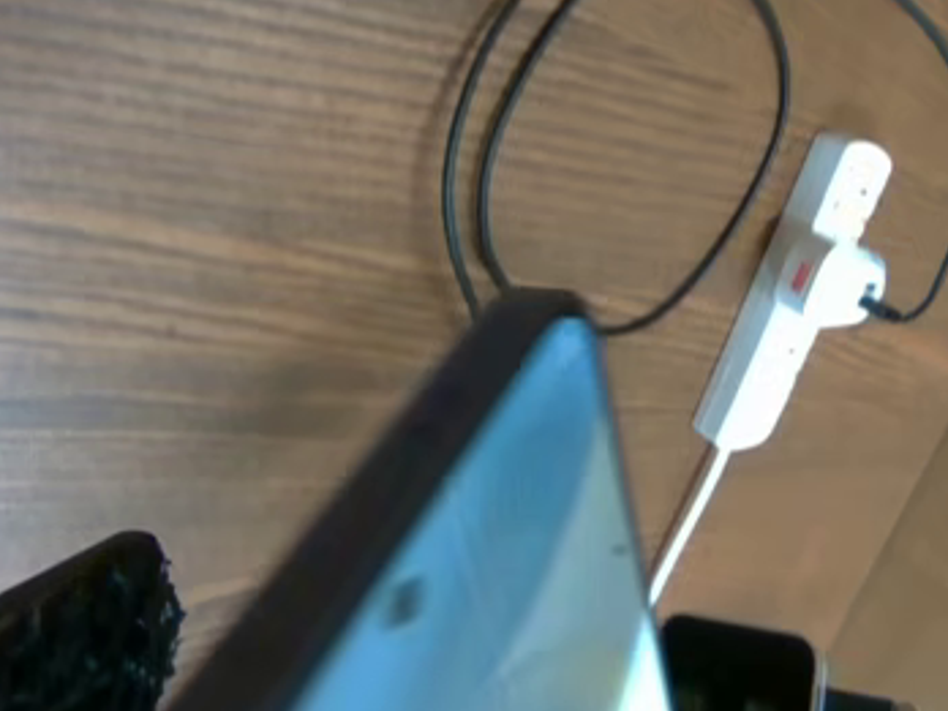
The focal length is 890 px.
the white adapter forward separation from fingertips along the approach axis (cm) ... 37.5
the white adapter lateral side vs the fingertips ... right
